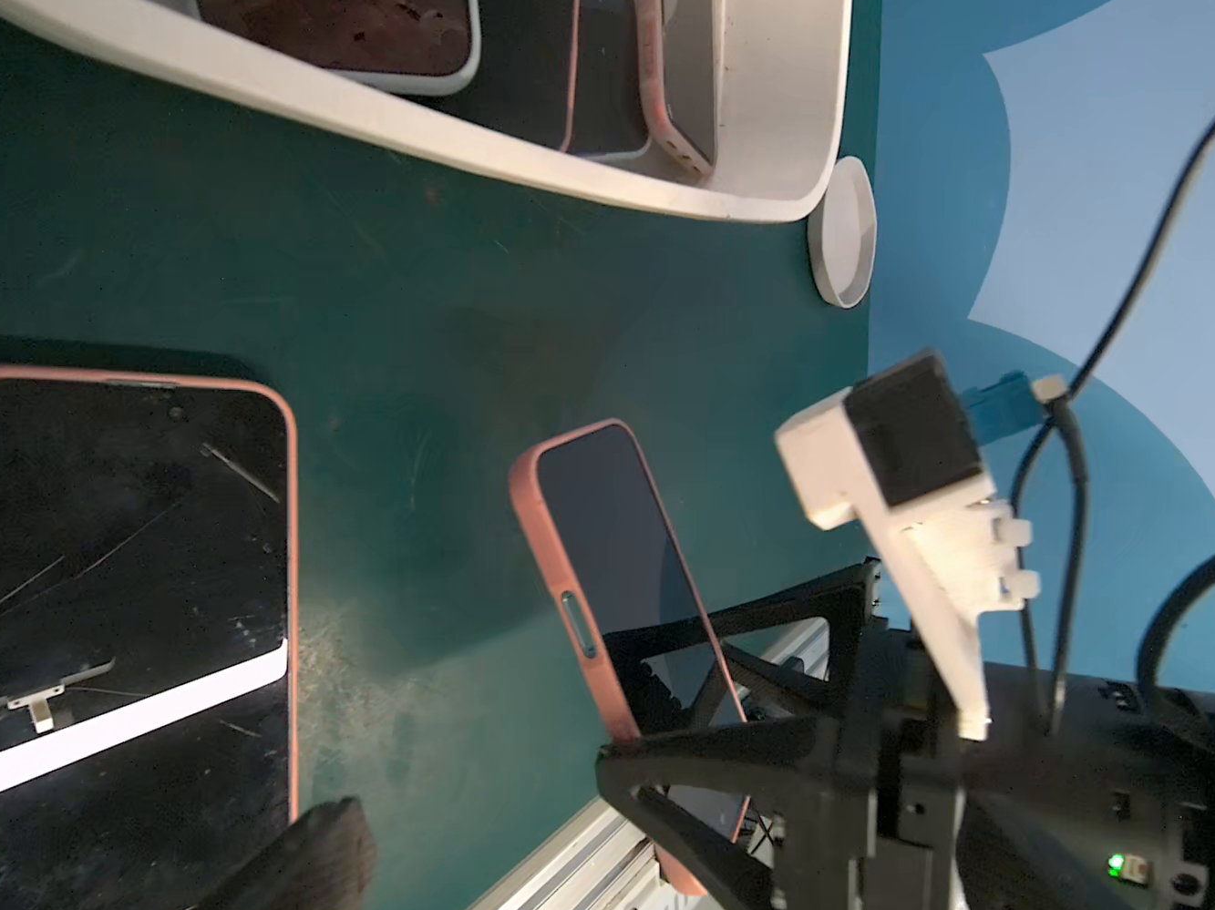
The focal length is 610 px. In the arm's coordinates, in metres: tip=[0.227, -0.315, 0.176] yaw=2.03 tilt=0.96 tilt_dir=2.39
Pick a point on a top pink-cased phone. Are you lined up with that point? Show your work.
Top pink-cased phone: pixel (523, 477)
Where the gripper would land if it went straight down: (257, 573)
Error right in the image ≈ 0.054 m
Error up in the image ≈ 0.026 m
Image right, in the arm's axes = (cos(yaw), sin(yaw)) = (cos(2.03), sin(2.03)) = (-0.443, 0.896)
Image up, in the arm's axes = (-sin(yaw), cos(yaw)) = (-0.896, -0.443)
Move = error right * image right + error up * image up = 0.054 * (-0.443, 0.896) + 0.026 * (-0.896, -0.443) = (-0.047, 0.037) m
New position = tip + move = (0.227, -0.315) + (-0.047, 0.037) = (0.180, -0.278) m
Length of the move = sqrt((-0.047)^2 + 0.037^2) = 0.060 m
Lined up (within 0.02 m)? 0.060 >= 0.02, so no
